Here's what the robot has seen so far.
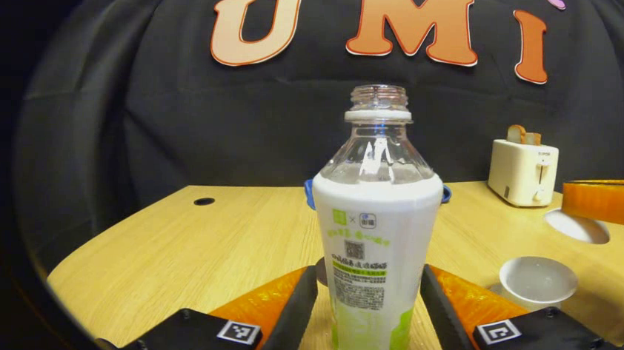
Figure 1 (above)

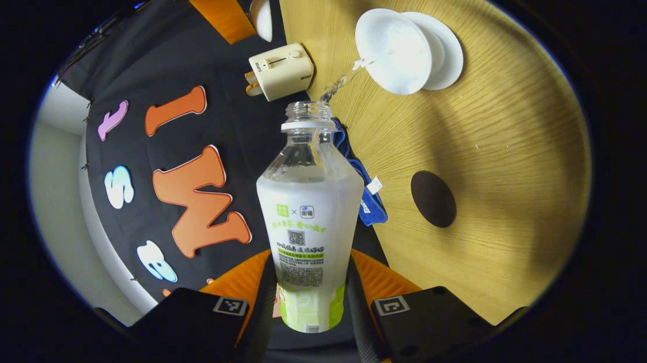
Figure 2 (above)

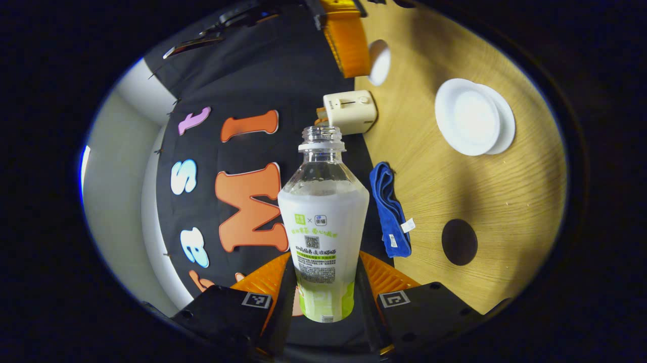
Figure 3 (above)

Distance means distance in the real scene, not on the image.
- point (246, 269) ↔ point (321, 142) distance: 63.8 centimeters
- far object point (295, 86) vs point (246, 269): point (295, 86)
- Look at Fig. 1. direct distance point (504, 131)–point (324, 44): 57.8 centimeters
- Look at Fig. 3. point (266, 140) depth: 62.1 centimeters
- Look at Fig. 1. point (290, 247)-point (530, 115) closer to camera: point (290, 247)
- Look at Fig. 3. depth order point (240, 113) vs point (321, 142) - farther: point (240, 113)
